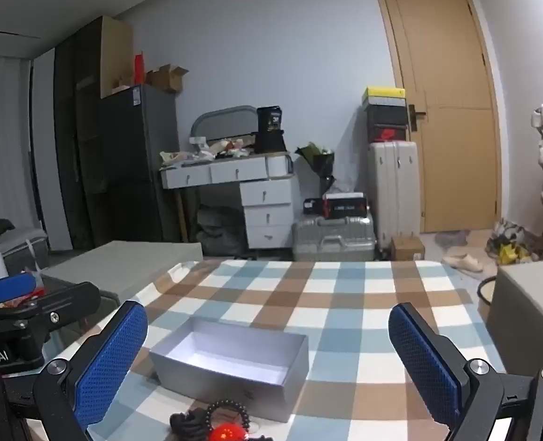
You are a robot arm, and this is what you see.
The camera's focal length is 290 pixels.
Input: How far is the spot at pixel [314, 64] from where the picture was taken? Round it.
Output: Approx. 201 centimeters
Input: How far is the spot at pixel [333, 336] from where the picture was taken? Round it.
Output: Approx. 42 centimeters
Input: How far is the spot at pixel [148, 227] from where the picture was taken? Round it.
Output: Approx. 212 centimeters
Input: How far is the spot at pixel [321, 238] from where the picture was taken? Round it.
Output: Approx. 160 centimeters
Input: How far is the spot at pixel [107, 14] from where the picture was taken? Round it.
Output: Approx. 201 centimeters
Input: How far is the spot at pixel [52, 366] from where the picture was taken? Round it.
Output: Approx. 6 centimeters
